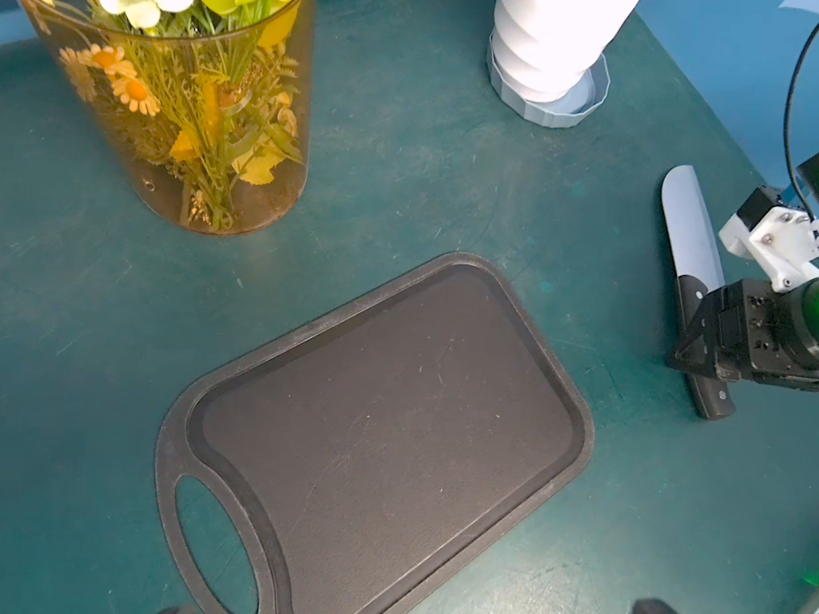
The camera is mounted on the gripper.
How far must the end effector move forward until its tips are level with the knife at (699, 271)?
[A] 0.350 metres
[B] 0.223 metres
A
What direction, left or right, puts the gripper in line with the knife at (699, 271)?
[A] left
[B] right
B
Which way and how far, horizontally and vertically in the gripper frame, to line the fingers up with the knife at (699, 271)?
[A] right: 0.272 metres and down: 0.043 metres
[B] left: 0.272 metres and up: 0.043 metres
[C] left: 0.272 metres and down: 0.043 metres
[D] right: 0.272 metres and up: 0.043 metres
A
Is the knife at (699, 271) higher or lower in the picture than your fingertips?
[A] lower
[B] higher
B
